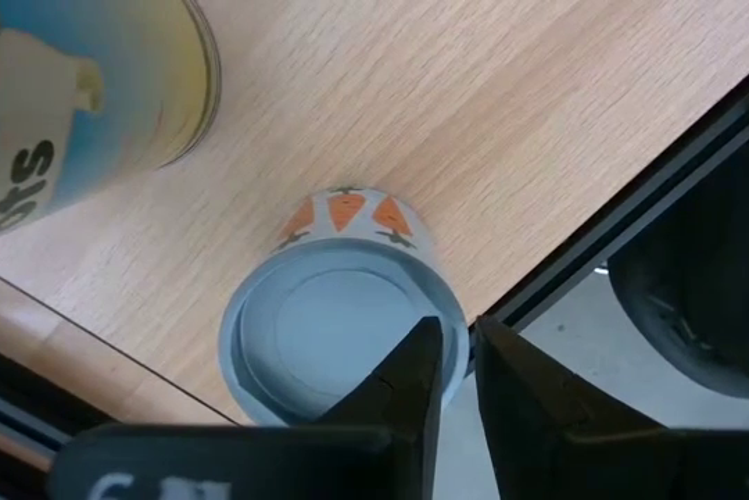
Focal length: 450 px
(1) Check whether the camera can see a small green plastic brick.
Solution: nope
